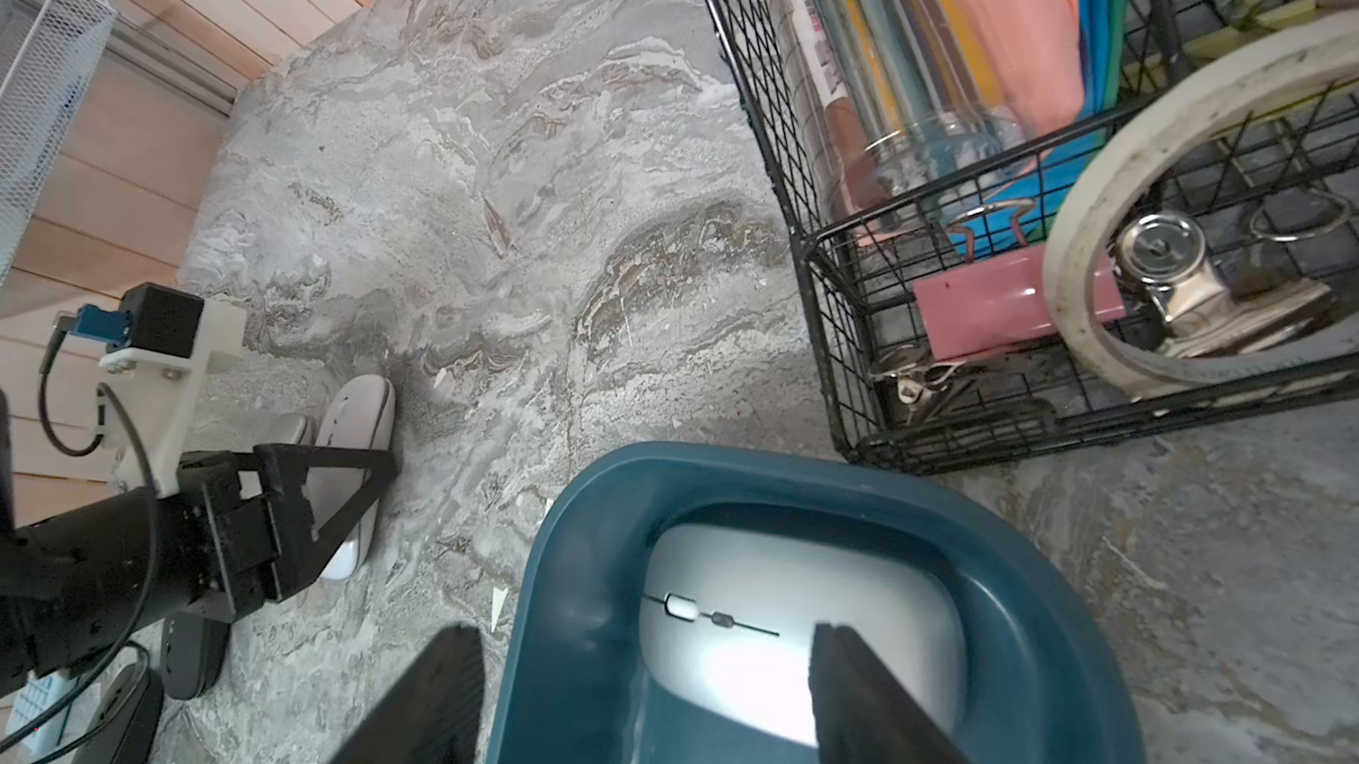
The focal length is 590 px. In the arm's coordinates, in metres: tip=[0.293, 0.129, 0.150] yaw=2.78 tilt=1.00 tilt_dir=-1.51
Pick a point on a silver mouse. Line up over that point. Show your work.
Silver mouse: pixel (893, 622)
Where the gripper would land: (871, 624)
Offset right in the image ≈ 0.012 m
Offset up in the image ≈ 0.001 m
Image right, in the arm's axes = (cos(yaw), sin(yaw)) = (cos(2.78), sin(2.78)) = (-0.935, 0.354)
Image up, in the arm's axes = (-sin(yaw), cos(yaw)) = (-0.354, -0.935)
Move = offset right × image right + offset up × image up = 0.012 × (-0.935, 0.354) + 0.001 × (-0.354, -0.935) = (-0.012, 0.003) m
Goal = tip + move = (0.293, 0.129) + (-0.012, 0.003) = (0.281, 0.132) m
Distance to move = √((-0.012)² + 0.003²) = 0.012 m
Already lined up (within 0.02 m)? 0.012 < 0.02, so yes
